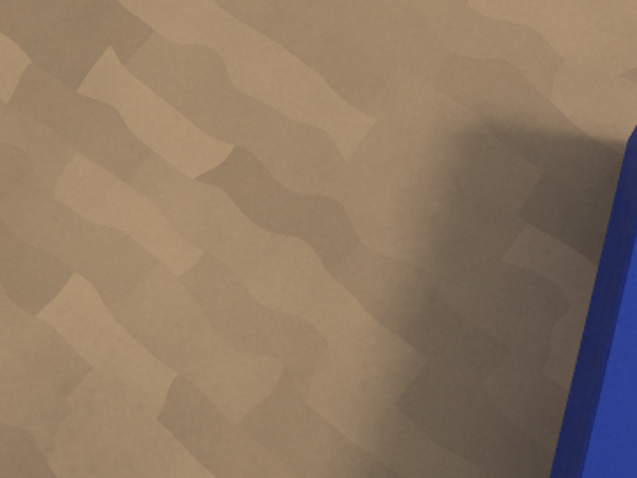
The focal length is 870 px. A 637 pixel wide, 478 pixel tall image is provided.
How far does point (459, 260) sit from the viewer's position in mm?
229

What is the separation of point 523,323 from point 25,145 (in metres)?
0.15

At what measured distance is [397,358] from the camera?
226 mm

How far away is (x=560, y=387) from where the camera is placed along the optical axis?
218 mm

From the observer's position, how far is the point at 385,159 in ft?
0.78

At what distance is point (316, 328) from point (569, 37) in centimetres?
10.4

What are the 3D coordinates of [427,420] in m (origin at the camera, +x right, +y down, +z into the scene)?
(0.028, 0.046, 0.221)

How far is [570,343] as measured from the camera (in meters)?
0.22

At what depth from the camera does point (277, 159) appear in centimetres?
24.3

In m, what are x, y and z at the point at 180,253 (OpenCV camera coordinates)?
(-0.039, 0.004, 0.242)

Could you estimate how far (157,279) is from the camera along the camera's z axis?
24.1cm

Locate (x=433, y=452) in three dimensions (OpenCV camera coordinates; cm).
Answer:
(2.9, 5.4, 22.0)

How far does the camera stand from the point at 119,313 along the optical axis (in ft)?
0.79

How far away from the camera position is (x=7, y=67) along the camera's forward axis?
0.864ft
